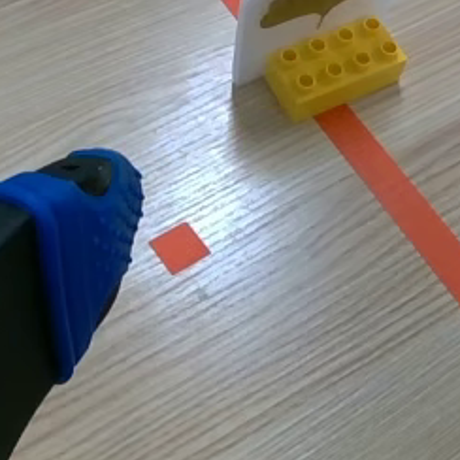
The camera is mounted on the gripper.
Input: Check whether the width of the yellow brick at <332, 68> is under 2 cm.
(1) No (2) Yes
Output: (1)
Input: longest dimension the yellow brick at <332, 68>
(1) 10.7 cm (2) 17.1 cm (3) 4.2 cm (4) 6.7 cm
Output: (4)
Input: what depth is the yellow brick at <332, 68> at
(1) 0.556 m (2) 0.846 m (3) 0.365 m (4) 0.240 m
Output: (3)
